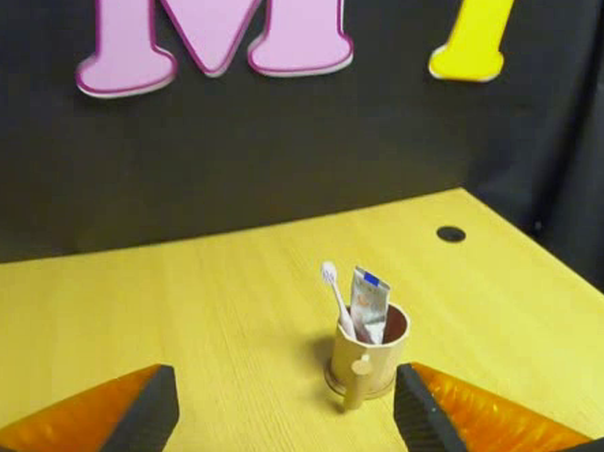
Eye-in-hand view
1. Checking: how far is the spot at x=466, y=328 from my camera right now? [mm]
roughly 560 mm
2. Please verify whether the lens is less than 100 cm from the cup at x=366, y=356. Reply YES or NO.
YES
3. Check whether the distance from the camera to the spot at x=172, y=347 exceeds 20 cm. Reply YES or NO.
YES
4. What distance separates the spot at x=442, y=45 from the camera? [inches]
roughly 23.3 in
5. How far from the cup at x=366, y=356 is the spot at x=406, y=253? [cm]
roughly 34.4 cm
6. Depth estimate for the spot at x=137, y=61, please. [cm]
roughly 45.3 cm
